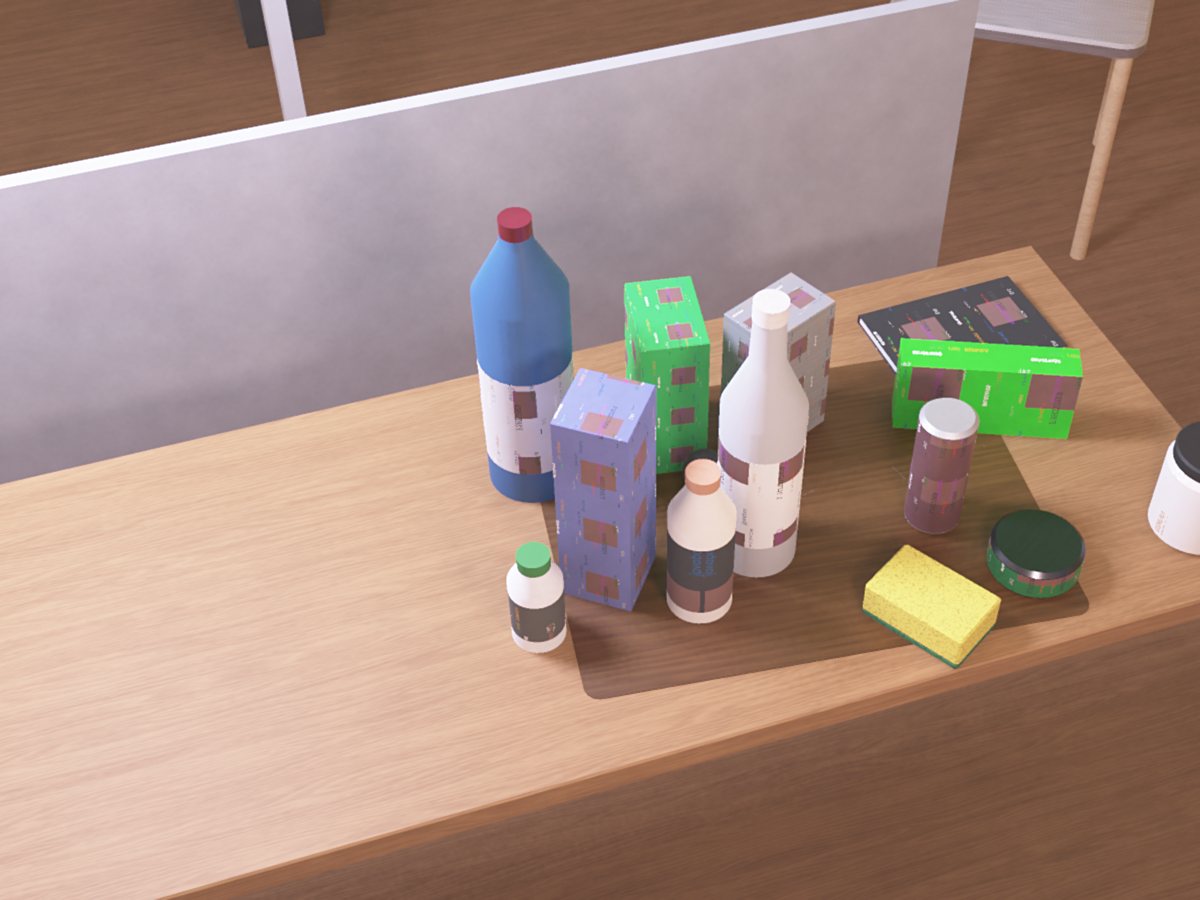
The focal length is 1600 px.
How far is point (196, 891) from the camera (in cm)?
127.2
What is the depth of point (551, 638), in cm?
141.7
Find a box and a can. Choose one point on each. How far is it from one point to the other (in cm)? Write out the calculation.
Box: at (670, 363), depth ~ 147.2 cm
Can: at (1035, 553), depth ~ 144.6 cm
Offset in the image plane ~ 37.2 cm
Depth offset = 147.2 - 144.6 = 2.6 cm
Straight-line distance = sqrt(offset in the image plane**2 + depth offset**2) = sqrt(37.2**2 + 2.6**2) = 37.3 cm
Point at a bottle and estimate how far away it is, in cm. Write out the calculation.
Pixel: (764, 443)
Edge pixels: (719, 431), (805, 435)
Apparent size = sqrt((805 - 719)**2 + (435 - 431)**2) = 86 px
True size ~ 7.4 cm
Distance from the camera = focal length * true size / apparent size = 1600 * 7.4 / 86 = 137.7 cm
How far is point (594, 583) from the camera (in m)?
1.445
